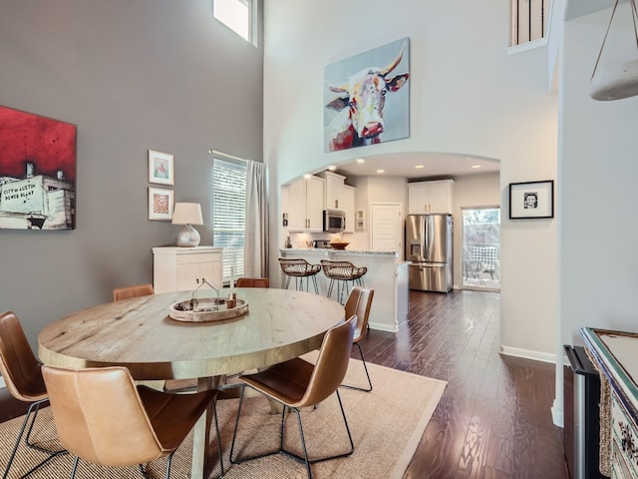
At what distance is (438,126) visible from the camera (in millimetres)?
3660

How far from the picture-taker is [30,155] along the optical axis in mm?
2697

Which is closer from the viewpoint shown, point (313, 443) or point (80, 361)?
point (80, 361)

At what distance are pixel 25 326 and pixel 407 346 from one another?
11.9 ft

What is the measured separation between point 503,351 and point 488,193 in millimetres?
4590

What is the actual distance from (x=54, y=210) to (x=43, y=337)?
203 centimetres

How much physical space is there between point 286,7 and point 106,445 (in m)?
6.15

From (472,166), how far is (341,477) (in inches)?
231

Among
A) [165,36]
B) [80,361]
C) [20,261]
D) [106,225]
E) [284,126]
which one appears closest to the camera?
[80,361]

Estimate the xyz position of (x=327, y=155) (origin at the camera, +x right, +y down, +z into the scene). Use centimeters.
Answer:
(13, -125, 459)

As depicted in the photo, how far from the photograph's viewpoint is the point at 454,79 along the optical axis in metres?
3.56

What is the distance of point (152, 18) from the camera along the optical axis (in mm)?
3699

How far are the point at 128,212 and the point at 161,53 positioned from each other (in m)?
2.03

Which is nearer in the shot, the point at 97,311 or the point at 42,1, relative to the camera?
the point at 97,311

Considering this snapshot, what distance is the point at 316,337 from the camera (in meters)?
1.42

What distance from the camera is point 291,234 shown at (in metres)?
5.60

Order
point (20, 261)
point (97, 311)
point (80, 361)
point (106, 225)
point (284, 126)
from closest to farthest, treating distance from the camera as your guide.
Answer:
point (80, 361)
point (97, 311)
point (20, 261)
point (106, 225)
point (284, 126)

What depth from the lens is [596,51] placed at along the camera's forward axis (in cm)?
182

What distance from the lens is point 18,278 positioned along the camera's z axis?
265 cm

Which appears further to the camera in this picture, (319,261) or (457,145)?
(319,261)

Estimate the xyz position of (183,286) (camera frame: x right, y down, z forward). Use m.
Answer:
(-1.52, 0.53, 3.49)

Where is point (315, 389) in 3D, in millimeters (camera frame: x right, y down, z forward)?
(-16, 683, 1410)

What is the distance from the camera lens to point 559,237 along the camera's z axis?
6.34 ft
